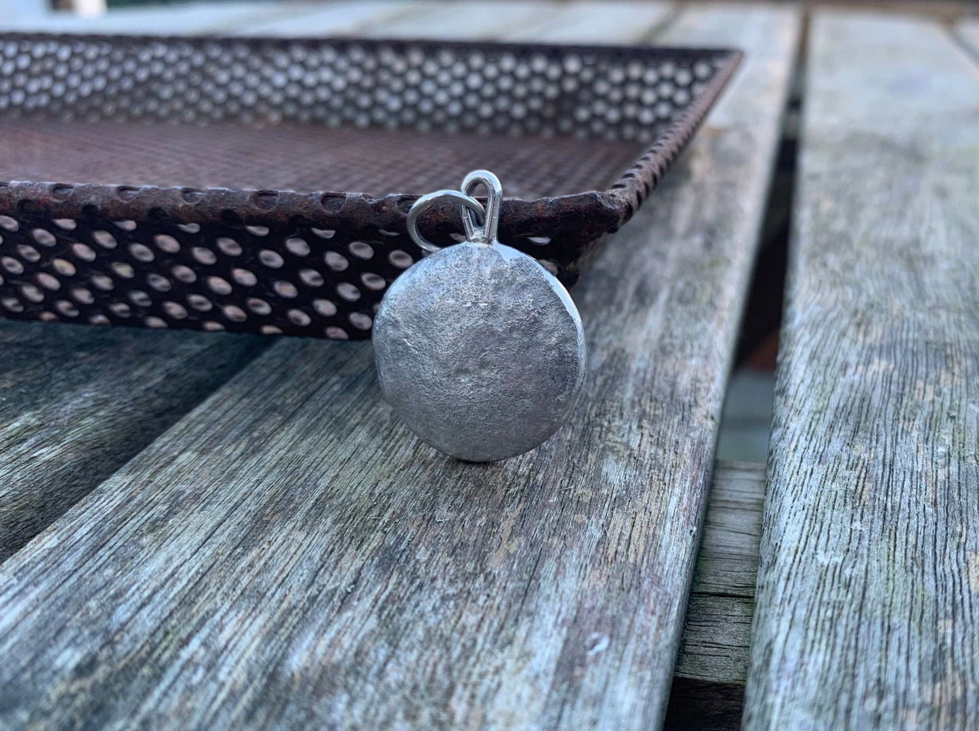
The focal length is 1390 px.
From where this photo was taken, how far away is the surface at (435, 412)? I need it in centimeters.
~14.5 cm
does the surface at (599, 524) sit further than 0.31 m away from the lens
no
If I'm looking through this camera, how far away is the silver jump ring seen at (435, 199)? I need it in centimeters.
~14.2 cm
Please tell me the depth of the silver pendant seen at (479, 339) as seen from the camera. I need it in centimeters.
~14.0 cm
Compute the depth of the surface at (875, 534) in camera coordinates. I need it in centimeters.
~14.5 cm
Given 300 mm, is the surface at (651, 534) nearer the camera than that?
yes
